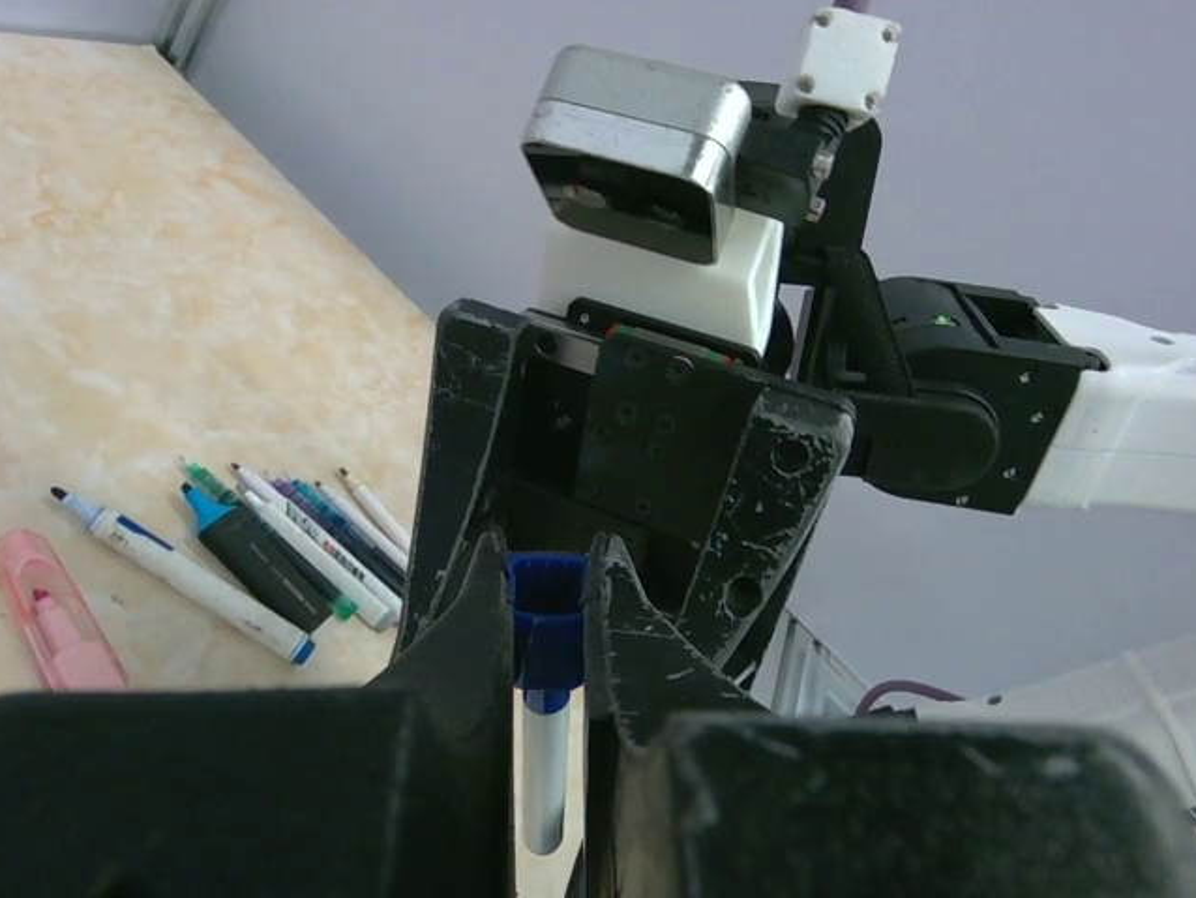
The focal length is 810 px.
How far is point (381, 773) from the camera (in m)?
0.037
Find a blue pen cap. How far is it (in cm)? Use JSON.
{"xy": [542, 574], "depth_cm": 12.7}
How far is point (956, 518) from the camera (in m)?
0.657
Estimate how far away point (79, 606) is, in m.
0.338
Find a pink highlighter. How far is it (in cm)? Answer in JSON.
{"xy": [79, 664], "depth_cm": 32.0}
